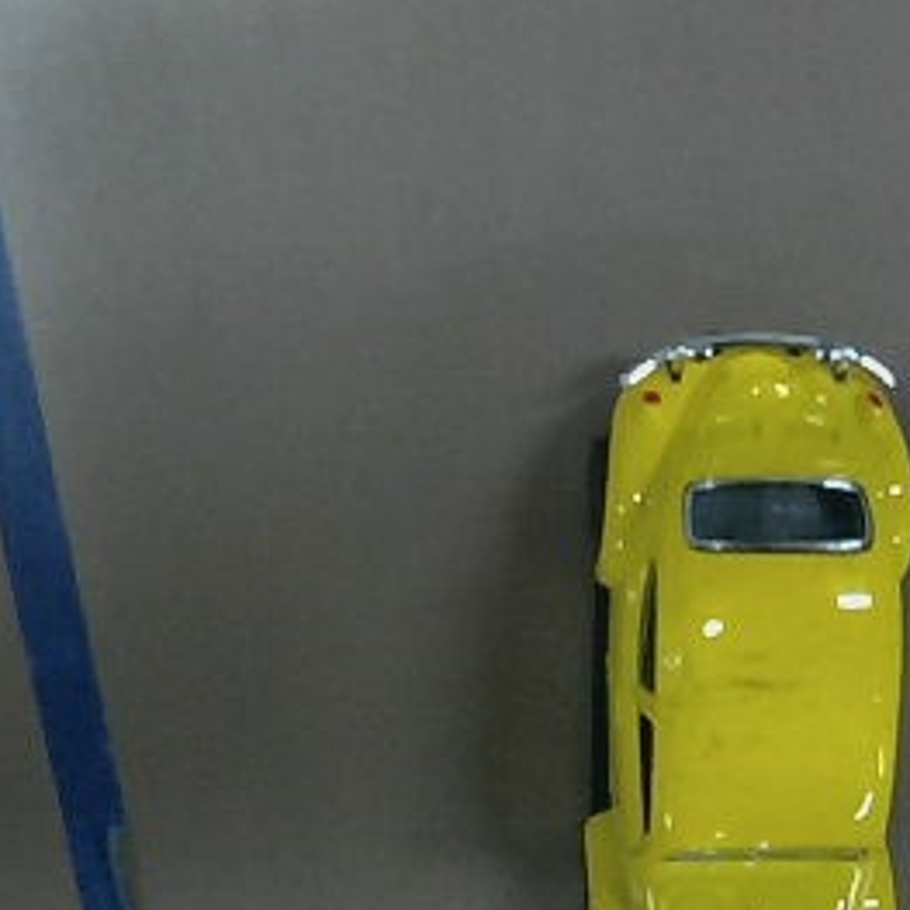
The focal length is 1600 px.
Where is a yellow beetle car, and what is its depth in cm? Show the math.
Position in the image: (762, 493)
Endpoints: (602, 676), (900, 687)
Apparent span = √((900 - 602)² + (687 - 676)²) = 298 px
True span ≈ 3.9 cm
Distance = focal length · true span / apparent span = 1600 · 3.9 / 298 = 20.9 cm
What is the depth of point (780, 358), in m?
0.209
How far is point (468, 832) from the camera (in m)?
0.239
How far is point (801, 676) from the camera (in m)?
0.204
